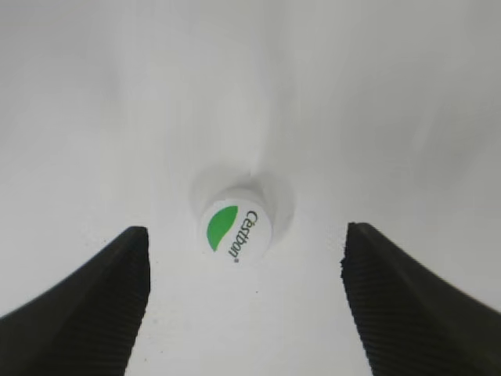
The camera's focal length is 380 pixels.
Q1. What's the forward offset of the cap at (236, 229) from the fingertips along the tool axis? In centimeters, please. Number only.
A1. 2.9

